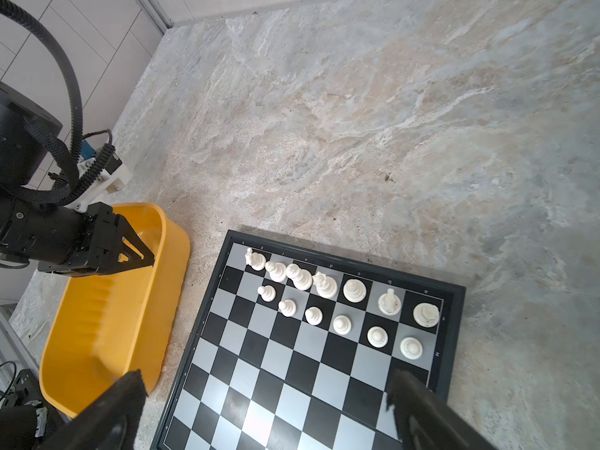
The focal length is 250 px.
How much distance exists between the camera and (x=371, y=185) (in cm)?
30.7

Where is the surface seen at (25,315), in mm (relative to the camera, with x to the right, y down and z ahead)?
(-542, 165, 416)

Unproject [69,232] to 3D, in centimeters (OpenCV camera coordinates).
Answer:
(-23.3, 0.7, 22.4)

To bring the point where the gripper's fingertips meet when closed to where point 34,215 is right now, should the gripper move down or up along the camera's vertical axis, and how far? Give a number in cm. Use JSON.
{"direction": "up", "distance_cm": 6.6}

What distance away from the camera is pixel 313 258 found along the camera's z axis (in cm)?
27.2

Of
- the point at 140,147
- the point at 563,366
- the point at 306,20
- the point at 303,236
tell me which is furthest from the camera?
the point at 140,147

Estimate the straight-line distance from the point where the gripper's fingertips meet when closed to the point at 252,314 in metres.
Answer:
0.187

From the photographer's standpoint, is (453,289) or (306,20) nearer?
(453,289)

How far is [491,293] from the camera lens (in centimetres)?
24.0

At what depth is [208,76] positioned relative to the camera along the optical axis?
0.489 metres

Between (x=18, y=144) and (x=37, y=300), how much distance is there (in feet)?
1.420

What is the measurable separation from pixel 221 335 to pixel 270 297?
0.236 ft

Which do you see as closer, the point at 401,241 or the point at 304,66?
the point at 401,241

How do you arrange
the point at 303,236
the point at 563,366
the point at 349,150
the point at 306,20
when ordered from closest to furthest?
the point at 563,366 → the point at 303,236 → the point at 349,150 → the point at 306,20

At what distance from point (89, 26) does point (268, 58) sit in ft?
1.415

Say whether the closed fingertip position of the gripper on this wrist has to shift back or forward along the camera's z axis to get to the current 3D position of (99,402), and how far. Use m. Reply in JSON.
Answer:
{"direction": "back", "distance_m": 0.024}

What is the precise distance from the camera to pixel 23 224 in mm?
190

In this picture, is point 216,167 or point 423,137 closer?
point 423,137

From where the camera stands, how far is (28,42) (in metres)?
0.440

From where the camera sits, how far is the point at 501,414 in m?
0.209

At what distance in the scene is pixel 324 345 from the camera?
0.780ft

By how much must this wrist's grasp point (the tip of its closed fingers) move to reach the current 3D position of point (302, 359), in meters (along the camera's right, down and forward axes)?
(0.016, 0.065, 0.148)

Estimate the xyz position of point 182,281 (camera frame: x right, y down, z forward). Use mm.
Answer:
(-163, 73, 325)

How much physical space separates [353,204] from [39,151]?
305mm

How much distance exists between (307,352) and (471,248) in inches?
6.97

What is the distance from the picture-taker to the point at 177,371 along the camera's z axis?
0.265m

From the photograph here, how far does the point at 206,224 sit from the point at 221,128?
16.5cm
